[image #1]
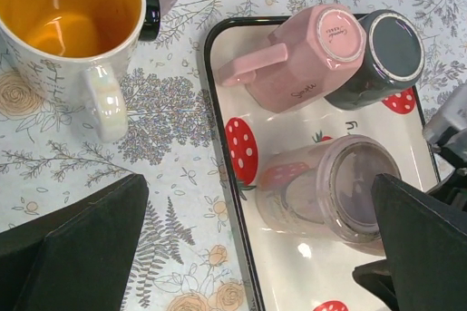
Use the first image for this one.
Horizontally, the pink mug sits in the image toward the right.
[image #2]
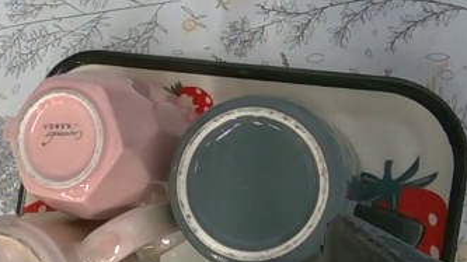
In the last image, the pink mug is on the left.
